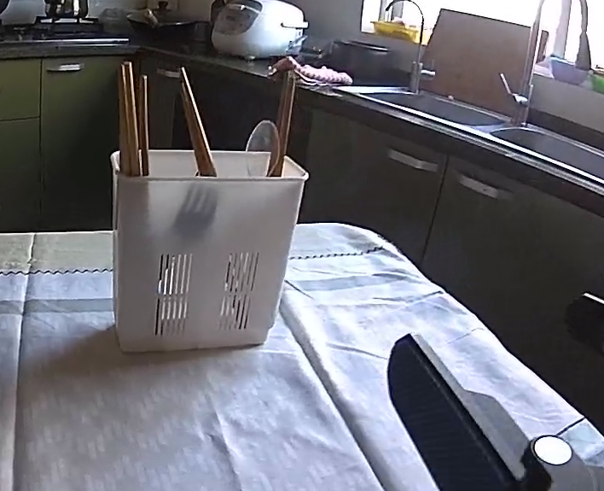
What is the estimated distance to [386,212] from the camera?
120.7 cm

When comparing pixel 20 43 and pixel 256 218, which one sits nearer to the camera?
pixel 256 218

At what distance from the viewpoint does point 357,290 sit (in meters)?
0.577

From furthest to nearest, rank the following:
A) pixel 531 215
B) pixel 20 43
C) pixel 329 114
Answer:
pixel 20 43
pixel 329 114
pixel 531 215

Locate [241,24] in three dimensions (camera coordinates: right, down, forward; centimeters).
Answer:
(-17.8, -73.1, 163.2)

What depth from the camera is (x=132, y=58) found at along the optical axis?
177.8 cm

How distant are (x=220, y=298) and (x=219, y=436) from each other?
11.3cm

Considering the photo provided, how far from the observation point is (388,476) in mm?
346

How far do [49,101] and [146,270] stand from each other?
1.545 metres

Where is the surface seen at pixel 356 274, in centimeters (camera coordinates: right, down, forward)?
(6.3, 3.4, 60.8)

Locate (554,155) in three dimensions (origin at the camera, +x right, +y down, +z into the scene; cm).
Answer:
(67.2, -20.9, 124.6)

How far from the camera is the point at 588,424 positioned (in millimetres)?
417

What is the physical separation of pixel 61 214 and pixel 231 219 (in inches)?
67.69

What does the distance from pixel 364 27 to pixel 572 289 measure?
1249 mm

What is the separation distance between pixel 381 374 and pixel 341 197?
87.6cm

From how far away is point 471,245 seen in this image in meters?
1.061

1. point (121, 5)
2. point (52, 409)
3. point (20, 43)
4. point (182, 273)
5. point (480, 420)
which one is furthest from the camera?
point (121, 5)

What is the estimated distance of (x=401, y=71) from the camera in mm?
1657

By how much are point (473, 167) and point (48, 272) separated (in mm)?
830

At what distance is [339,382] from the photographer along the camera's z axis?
1.406ft

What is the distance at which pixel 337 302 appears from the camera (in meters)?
0.544

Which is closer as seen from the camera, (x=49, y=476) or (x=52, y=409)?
(x=49, y=476)

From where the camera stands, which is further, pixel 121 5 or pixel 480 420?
pixel 121 5
